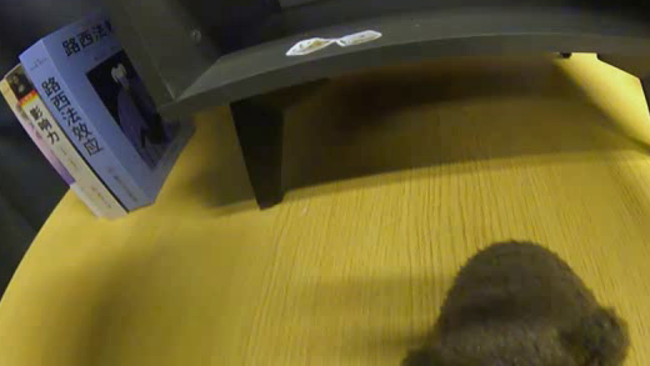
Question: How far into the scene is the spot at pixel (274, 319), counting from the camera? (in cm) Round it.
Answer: Estimated at 23 centimetres.

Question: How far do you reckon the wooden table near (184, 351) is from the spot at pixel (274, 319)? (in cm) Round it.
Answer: The distance is about 7 centimetres.

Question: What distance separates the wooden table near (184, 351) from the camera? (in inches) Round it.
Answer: About 9 inches from the camera.

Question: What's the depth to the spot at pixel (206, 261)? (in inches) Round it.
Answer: It's 12 inches away.

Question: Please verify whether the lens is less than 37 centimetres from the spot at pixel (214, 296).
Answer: Yes

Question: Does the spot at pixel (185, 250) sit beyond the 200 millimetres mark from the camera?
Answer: Yes

